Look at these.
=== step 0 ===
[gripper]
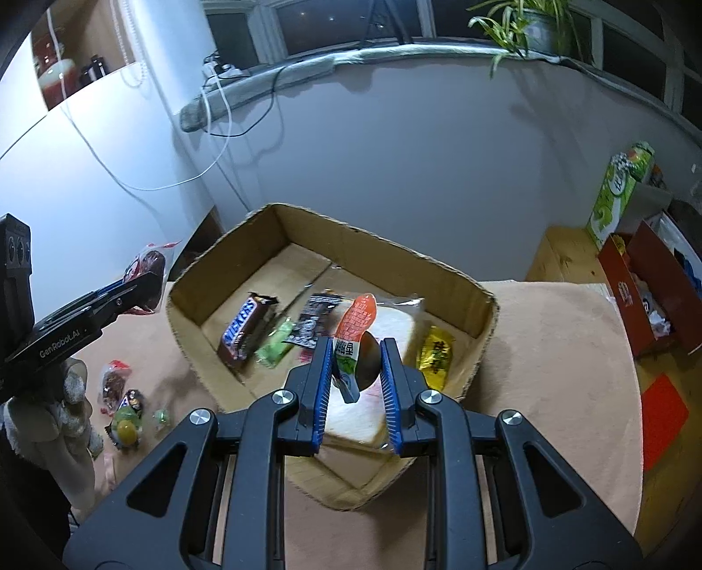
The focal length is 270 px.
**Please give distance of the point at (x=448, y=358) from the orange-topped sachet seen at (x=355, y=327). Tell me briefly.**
Estimated: 4.4in.

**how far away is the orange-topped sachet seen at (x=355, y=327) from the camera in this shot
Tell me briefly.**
The orange-topped sachet seen at (x=355, y=327) sits about 4.5in away.

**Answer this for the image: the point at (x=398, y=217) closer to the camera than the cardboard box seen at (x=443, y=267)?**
No

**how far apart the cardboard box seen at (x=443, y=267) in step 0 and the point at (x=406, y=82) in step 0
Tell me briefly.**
approx 17.2in

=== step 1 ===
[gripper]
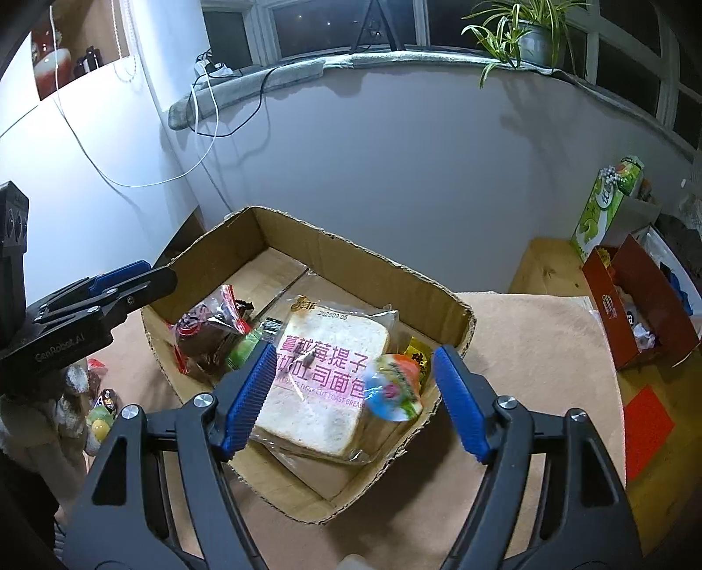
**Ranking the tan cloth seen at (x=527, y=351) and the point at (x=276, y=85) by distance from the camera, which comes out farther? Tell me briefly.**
That would be the point at (x=276, y=85).

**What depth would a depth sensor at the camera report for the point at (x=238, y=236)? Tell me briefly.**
It's roughly 11.3in from the lens.

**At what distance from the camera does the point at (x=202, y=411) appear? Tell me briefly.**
That's 2.5in.

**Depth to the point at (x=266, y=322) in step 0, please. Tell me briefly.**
9.8in, roughly.

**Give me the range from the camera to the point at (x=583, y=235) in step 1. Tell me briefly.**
Approximately 20.9in.

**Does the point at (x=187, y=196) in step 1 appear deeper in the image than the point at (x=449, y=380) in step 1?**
Yes

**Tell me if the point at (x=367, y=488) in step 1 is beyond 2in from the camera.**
Yes

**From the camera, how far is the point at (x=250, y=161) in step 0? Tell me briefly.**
Approximately 24.0in.

